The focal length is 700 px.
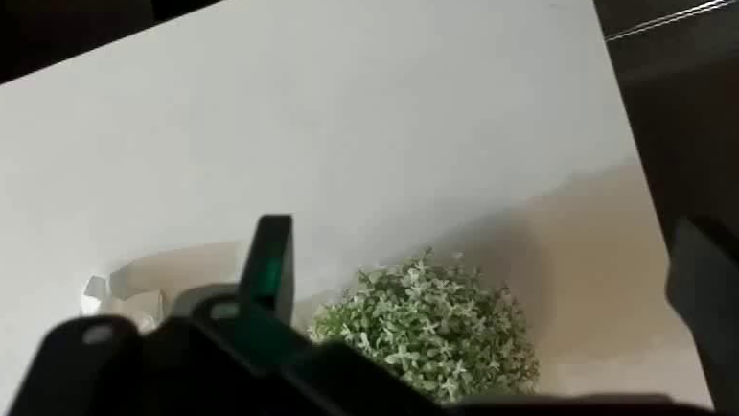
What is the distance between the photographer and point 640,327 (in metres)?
0.445

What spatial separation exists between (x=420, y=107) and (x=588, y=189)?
0.375 ft

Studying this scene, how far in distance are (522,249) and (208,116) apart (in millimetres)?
218

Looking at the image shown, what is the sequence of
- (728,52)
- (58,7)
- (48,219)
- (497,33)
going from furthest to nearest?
(58,7)
(728,52)
(48,219)
(497,33)

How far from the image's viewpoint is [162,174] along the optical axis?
0.464m

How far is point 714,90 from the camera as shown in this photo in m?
0.690

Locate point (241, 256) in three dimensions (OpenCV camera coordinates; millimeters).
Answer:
(-86, 32, 469)

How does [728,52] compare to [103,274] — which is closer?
[103,274]

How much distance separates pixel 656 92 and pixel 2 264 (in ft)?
1.964

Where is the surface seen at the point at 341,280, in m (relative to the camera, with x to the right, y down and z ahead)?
(-0.019, 0.047, 0.463)

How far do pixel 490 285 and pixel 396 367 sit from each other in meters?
0.067

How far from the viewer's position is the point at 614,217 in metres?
0.435

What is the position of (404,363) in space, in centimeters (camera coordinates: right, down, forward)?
(1.7, 7.7, 35.3)

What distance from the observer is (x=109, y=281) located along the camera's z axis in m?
0.481

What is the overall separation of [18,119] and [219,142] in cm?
14.1

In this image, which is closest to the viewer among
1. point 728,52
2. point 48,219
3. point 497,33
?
point 497,33

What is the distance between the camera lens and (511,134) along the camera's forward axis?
1.420 feet

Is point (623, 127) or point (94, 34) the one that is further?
point (94, 34)

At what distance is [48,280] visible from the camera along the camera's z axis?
19.24 inches

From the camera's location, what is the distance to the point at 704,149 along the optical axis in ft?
2.302

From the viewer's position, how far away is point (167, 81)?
451 millimetres

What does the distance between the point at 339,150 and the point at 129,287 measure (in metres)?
0.176
